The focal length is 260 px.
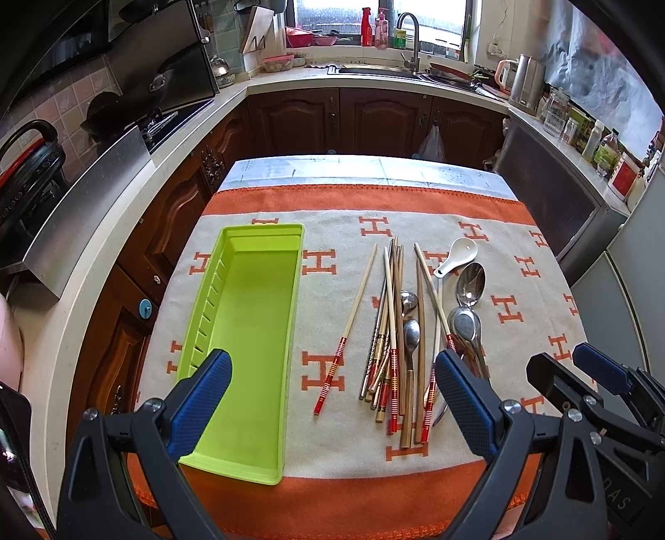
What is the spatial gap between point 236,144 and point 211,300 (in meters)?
0.713

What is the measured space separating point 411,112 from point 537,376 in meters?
1.043

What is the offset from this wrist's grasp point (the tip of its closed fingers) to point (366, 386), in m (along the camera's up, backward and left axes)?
(-0.077, -0.124, -0.038)

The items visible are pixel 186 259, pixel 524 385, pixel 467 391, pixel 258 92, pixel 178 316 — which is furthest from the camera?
pixel 258 92

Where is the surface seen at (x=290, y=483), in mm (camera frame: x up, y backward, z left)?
(-201, -195, 40)

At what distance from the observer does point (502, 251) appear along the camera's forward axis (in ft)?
1.188

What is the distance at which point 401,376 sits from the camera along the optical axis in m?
0.248

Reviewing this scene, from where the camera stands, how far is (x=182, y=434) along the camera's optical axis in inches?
2.55

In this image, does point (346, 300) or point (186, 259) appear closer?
point (346, 300)

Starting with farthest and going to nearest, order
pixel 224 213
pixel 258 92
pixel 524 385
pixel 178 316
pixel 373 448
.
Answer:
pixel 258 92 > pixel 224 213 > pixel 178 316 > pixel 524 385 > pixel 373 448

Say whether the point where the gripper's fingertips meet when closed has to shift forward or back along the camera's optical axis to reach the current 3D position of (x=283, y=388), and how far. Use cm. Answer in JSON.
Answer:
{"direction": "forward", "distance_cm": 8.3}

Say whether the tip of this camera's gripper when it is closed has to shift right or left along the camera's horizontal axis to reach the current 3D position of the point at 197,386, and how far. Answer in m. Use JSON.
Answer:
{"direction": "left", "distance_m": 0.051}

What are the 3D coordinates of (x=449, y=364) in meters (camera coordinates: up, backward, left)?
(-0.036, -0.099, -0.052)

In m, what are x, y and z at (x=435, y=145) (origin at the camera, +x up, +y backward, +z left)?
(0.570, -0.895, -0.439)

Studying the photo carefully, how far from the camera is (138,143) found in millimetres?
351

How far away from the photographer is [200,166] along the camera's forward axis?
1.829ft

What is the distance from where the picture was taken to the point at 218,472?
0.536 feet

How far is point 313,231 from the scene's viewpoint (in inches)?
15.21

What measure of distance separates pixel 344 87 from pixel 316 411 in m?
1.001

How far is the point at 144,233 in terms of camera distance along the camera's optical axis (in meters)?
0.379

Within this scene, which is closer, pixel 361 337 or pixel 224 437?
pixel 224 437

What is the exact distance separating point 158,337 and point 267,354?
16.6cm

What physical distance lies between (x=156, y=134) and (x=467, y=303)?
31.82 inches

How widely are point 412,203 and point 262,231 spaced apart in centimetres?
26.4

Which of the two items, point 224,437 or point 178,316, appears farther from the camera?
point 178,316

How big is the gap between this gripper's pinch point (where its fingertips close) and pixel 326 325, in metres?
0.170

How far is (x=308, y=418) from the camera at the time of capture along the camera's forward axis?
0.781 feet
